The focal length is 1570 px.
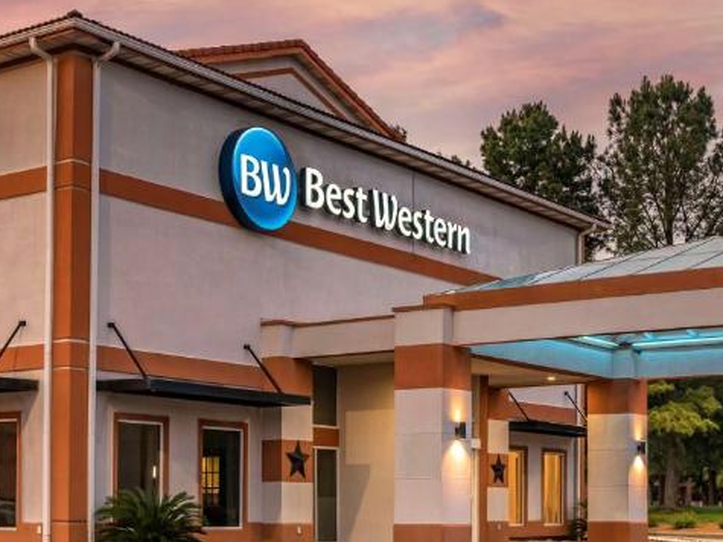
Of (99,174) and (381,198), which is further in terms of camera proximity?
(381,198)

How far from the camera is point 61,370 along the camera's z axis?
28048mm

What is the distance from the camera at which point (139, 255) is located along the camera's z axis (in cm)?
2977

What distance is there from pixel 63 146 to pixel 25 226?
5.60ft

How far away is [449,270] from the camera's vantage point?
1581 inches

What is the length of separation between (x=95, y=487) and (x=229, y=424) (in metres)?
4.51

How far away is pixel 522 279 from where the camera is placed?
31801 mm

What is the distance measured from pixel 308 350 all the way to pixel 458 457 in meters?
4.96

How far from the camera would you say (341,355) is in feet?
107

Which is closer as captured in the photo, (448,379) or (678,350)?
(448,379)

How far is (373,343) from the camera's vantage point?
32.0 m

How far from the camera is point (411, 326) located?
2981 cm

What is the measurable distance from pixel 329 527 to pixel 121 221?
963cm

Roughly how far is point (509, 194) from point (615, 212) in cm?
3365

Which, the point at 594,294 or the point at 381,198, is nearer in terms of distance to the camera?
the point at 594,294

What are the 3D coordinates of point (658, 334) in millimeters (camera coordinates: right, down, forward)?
(5822, 1236, 31103)

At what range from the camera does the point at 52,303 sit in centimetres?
2830

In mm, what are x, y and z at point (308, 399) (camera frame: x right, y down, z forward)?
(-1100, 2646, 32485)

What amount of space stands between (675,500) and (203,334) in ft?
175

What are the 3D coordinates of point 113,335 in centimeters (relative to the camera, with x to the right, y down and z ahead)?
(-459, 120, 2902)

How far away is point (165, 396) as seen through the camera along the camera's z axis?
2981cm
